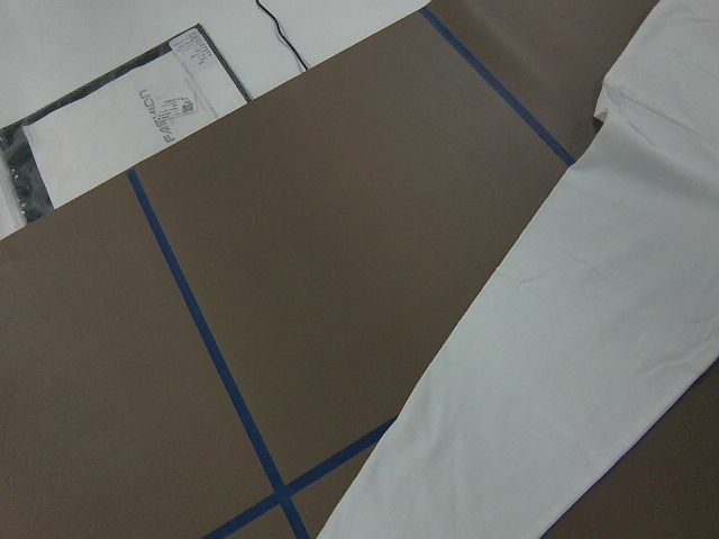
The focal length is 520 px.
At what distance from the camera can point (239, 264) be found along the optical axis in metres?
0.535

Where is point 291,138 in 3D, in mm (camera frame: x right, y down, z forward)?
(-77, -151, 588)

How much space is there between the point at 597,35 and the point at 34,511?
29.54 inches

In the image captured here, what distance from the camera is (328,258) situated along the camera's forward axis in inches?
20.65

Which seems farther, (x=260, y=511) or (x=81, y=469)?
(x=81, y=469)

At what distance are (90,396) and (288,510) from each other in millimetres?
222

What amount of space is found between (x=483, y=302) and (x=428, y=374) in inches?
3.35

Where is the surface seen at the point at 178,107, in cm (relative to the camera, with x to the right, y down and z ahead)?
(-26.6, -24.1, 76.2)

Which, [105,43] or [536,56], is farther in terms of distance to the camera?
[105,43]

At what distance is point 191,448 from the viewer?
18.50 inches

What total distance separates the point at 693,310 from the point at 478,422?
21.5 cm

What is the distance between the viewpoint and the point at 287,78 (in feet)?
2.494

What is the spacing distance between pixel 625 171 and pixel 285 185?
1.135ft

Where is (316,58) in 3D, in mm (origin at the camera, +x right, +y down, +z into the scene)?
(-64, -314, 767)

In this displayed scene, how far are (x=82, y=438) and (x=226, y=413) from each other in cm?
13.9

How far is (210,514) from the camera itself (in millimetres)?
446

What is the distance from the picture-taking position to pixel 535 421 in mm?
441

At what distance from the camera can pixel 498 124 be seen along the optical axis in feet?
1.838

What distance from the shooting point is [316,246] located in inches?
20.95

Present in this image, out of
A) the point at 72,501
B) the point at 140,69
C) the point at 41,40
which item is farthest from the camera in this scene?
the point at 41,40

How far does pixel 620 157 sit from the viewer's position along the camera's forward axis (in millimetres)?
522

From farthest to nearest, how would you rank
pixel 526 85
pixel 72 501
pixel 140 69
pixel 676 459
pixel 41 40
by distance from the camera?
pixel 41 40 > pixel 140 69 > pixel 526 85 > pixel 72 501 > pixel 676 459

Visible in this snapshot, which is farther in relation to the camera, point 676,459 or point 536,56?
point 536,56
